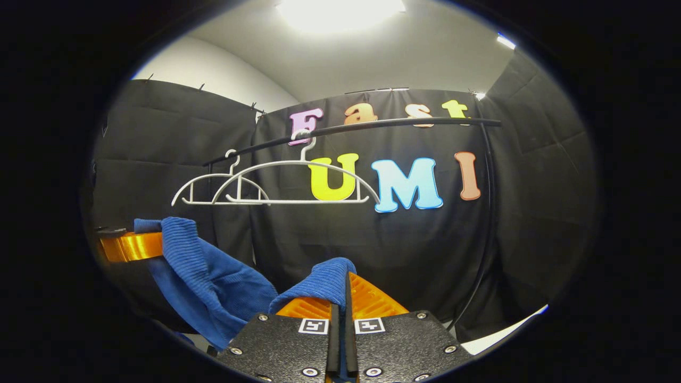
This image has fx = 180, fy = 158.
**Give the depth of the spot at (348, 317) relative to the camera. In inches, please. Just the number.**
2.8

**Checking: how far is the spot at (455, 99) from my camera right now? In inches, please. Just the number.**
32.6

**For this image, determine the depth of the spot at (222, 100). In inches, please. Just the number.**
34.1

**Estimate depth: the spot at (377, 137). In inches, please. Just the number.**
36.1

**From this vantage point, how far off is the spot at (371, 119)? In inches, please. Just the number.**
37.8

